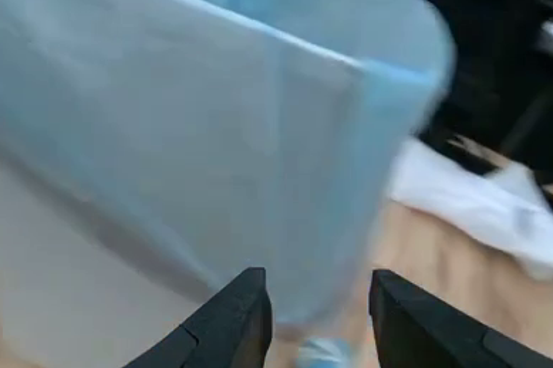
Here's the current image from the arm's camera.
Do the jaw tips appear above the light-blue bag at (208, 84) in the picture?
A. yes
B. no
B.
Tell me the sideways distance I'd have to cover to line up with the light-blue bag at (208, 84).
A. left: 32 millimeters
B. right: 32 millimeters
A.
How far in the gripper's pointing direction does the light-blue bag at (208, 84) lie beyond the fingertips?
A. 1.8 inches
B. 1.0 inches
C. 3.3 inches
A.
